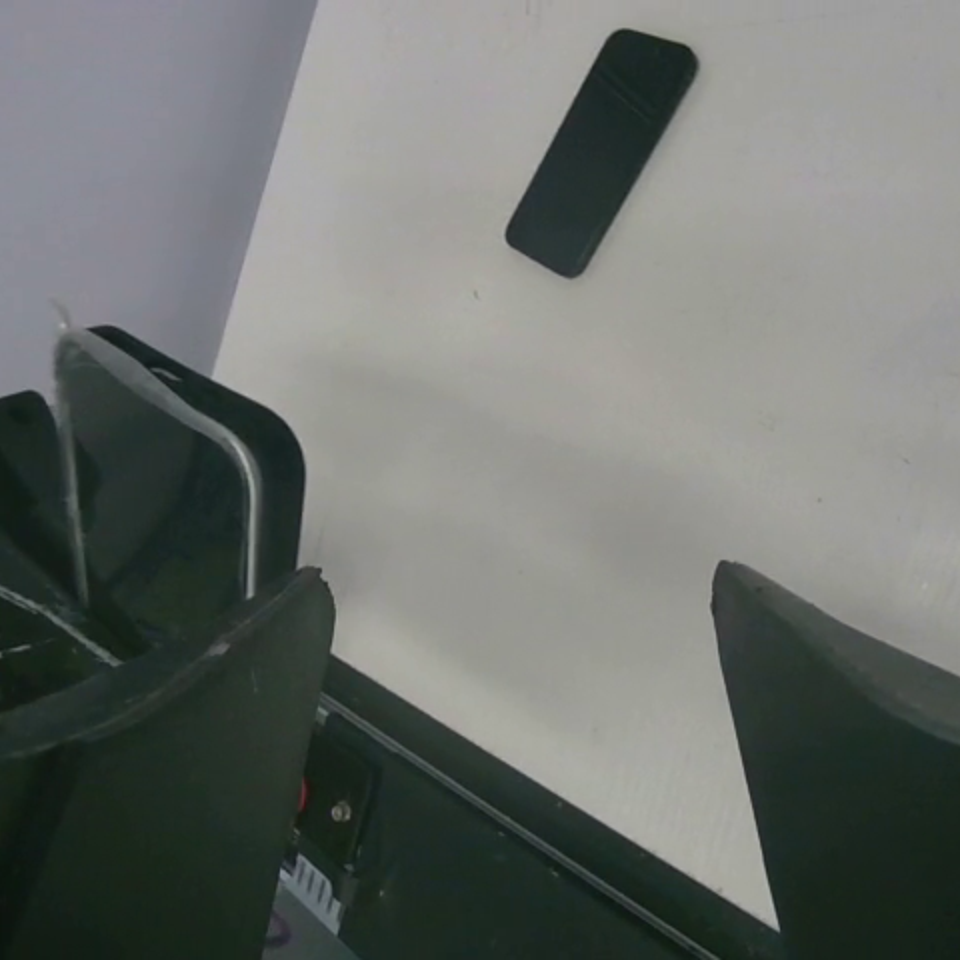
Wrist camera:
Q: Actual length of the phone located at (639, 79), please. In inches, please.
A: 5.8 inches.
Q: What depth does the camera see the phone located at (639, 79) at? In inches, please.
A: 18.2 inches.
